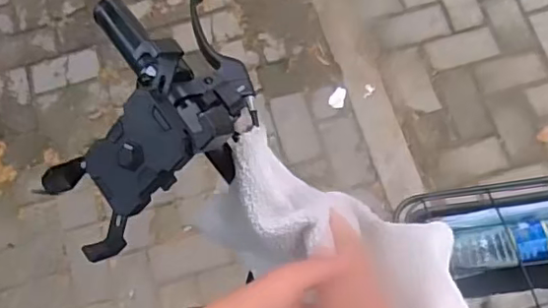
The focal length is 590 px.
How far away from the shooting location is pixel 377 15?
1689mm

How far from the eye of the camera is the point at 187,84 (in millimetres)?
541

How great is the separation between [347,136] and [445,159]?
0.25m

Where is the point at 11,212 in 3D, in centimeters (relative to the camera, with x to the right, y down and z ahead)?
(-70.2, 15.6, 153.9)

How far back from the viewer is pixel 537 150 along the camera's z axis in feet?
5.16

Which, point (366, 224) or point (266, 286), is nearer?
point (266, 286)

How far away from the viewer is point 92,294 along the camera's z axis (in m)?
1.44

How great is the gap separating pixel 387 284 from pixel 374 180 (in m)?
0.94

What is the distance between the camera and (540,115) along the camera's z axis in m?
1.61

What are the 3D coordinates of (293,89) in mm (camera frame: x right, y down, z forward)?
(49, -173, 1635)

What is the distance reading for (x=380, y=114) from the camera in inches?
62.62

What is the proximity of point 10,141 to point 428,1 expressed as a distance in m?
1.21

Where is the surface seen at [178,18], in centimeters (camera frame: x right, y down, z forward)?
(-27.6, -38.8, 173.5)

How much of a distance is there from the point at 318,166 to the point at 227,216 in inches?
40.24

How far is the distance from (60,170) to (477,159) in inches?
49.07

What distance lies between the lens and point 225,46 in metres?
1.66

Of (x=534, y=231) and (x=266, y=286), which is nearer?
(x=266, y=286)

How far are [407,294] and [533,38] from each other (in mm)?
1333

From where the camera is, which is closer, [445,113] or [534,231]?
[534,231]

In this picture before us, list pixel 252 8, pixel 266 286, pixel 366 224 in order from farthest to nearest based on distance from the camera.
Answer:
pixel 252 8, pixel 366 224, pixel 266 286

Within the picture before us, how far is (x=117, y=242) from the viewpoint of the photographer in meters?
0.50

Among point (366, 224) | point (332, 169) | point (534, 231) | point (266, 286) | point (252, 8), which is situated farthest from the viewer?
point (252, 8)

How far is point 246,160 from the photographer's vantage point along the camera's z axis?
0.50 meters
